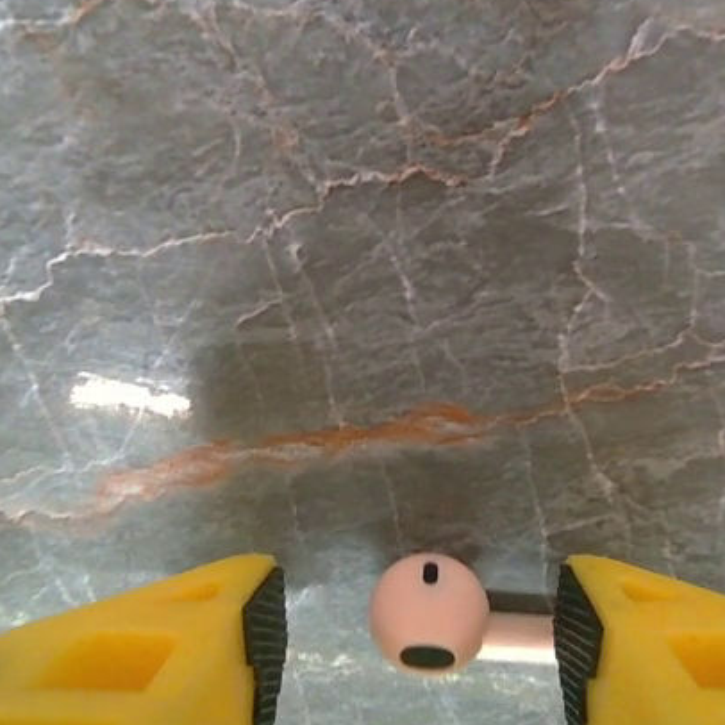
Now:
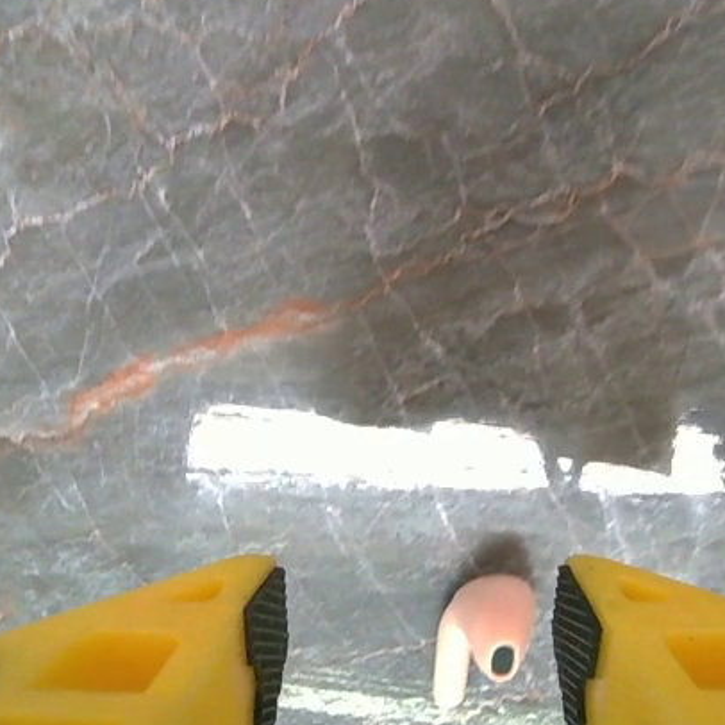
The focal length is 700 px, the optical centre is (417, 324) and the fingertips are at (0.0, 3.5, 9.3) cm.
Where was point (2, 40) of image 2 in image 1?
out of view
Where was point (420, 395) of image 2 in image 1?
[570, 531]
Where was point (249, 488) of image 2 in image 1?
[323, 607]
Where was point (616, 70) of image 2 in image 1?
out of view
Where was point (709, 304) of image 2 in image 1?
out of view
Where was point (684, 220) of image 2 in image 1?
out of view
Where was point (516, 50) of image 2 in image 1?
out of view
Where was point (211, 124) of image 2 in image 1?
[388, 172]
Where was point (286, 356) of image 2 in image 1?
[415, 467]
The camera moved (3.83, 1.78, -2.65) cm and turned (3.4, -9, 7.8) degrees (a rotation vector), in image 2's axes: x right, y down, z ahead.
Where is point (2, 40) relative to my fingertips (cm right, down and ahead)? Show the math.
Match in image 1: out of view, so can't triangulate
Depth ≈ 10.6 cm
Right of the camera ≈ -6.4 cm
Down from the camera ≈ -4.4 cm
From the fingertips = (right, down, depth) − fingertips = (-6.4, -4.4, 10.6) − (0.0, 3.5, 9.3) = (-6.4, -7.9, 1.3) cm
Would the fingertips close on that exact spot? no
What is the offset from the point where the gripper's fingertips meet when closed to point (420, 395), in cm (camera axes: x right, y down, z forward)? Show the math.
Match in image 1: (570, 531)
Lens distortion: small
With the camera's turn undone = (570, 531) rotated by (-3.4, 9, -7.8) degrees = (727, 557)
Parallax in x = 727 − 420 = 307 px
Pixels from centre = 727 − 417 = 310 px
Depth = (focal length × move right − pixels from centre × move ahead) / parallax = (700 × 3.83 − 310 × (-2.65)) / 307 = (2681 − (-821.5)) / 307 = 3502.5 / 307 = 11.4 cm
Right of the camera = (x − centre x) × depth / focal length = (420 − 417) × 11.4 / 700 = 0.0 cm
Down from the camera = (y − centre y) × depth / focal length = (395 − 324) × 11.4 / 700 = 1.2 cm
From the fingertips = (right, down, depth) − fingertips = (0.0, 1.2, 11.4) − (0.0, 3.5, 9.3) = (0.0, -2.3, 2.1) cm
Would the fingertips close on that exact spot? no
